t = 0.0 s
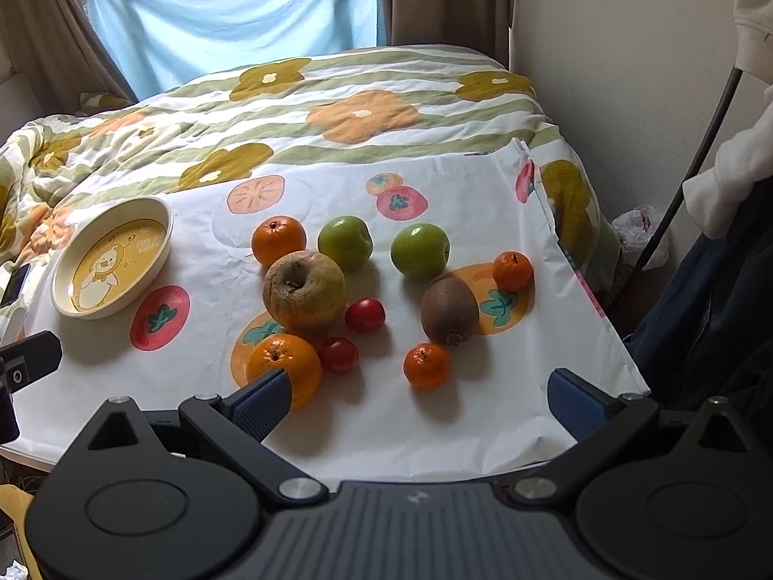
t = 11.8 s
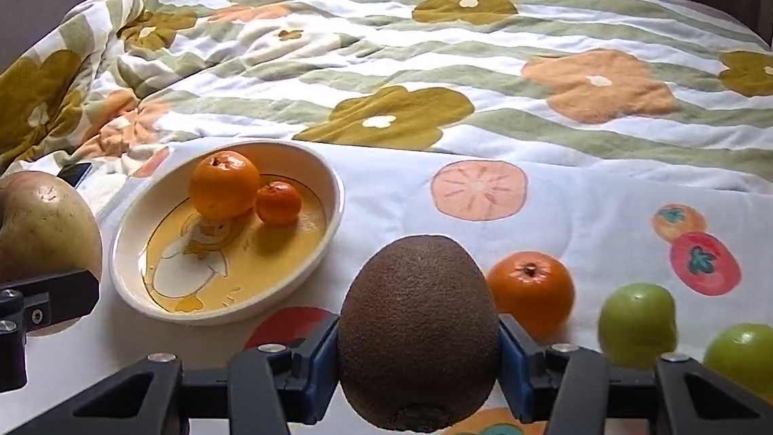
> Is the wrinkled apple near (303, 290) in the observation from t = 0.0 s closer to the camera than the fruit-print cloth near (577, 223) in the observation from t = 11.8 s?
yes
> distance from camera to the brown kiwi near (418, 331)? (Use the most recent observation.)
about 11.5 centimeters
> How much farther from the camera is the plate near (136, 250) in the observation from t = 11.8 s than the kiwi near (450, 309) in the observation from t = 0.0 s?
5.0 centimeters
